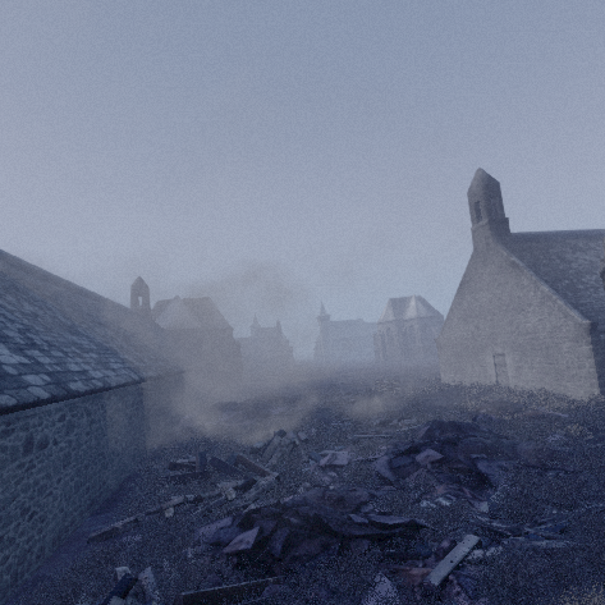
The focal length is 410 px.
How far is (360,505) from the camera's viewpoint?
776 centimetres

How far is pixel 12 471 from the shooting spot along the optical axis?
22.0 feet

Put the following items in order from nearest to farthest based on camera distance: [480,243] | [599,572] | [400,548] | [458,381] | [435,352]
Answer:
[599,572] < [400,548] < [480,243] < [458,381] < [435,352]

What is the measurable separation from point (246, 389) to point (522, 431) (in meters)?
35.8

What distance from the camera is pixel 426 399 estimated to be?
22.2 metres

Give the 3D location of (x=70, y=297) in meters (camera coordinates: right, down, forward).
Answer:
(-12.15, -0.25, 22.34)

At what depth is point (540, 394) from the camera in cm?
1810

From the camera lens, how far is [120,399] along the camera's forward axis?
1273 cm

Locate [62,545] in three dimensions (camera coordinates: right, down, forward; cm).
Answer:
(-459, 468, 820)

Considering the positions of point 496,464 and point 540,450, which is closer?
point 496,464

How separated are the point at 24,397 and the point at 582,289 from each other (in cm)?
2205

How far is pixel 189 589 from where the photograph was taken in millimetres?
5420

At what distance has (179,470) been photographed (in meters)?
11.1

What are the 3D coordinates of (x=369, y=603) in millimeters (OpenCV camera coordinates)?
(801, 3556, 4846)

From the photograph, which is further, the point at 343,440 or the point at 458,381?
the point at 458,381

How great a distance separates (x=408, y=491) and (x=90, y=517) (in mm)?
7158

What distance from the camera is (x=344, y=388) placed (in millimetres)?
34012

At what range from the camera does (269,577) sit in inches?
222

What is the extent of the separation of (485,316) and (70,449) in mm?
21974

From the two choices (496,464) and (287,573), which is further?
(496,464)

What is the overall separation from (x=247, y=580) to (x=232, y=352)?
5134cm

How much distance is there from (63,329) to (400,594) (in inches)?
487

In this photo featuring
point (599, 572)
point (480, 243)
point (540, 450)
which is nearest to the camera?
point (599, 572)
